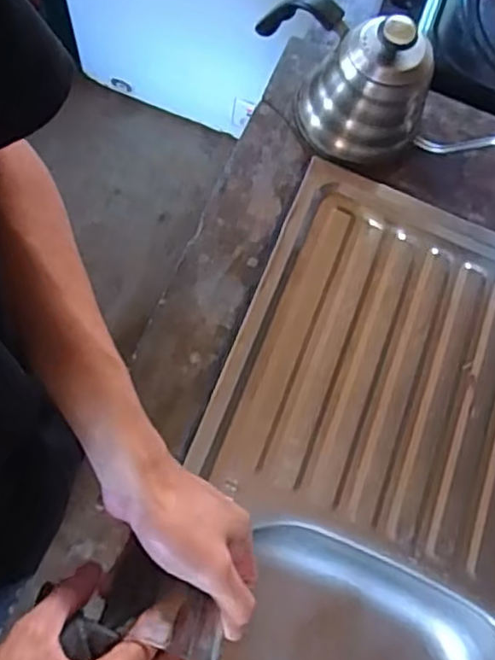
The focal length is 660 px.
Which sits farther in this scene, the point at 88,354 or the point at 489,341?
the point at 489,341

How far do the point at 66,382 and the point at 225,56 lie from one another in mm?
1159

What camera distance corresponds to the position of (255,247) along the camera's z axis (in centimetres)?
67.8

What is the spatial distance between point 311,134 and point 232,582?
465 mm

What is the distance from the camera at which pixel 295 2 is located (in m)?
0.611

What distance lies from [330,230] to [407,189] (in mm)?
100

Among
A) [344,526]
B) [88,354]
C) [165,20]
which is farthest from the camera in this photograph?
[165,20]

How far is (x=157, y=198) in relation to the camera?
64.39 inches

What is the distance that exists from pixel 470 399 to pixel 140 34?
3.864 ft

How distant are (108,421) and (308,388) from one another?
0.273 m

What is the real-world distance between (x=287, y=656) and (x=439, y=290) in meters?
0.383

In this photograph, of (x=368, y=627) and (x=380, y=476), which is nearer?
(x=380, y=476)

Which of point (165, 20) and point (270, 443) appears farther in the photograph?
point (165, 20)

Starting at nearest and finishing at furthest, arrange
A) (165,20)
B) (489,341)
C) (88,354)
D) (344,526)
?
(88,354)
(344,526)
(489,341)
(165,20)

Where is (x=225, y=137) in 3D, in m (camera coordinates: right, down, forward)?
(-0.057, -0.498, 1.631)

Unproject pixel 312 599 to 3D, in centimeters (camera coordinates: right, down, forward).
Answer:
(6.1, 25.3, 71.8)

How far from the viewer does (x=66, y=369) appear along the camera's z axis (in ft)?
1.384

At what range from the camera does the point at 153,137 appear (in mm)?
1663

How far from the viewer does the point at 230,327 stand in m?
0.654

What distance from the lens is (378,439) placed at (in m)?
0.661

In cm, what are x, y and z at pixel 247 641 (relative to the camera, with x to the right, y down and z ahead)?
(-0.2, 28.5, 70.2)

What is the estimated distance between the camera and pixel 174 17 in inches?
53.26

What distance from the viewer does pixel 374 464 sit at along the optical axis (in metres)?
0.652
